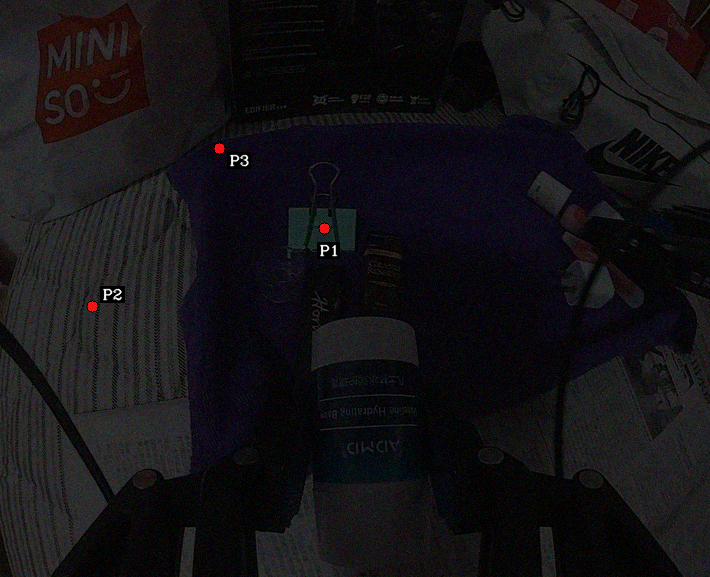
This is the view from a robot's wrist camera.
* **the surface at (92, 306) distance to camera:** 7.2 in
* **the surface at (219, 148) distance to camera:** 8.4 in
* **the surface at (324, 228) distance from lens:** 8.2 in
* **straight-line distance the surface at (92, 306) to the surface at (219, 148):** 5.5 in
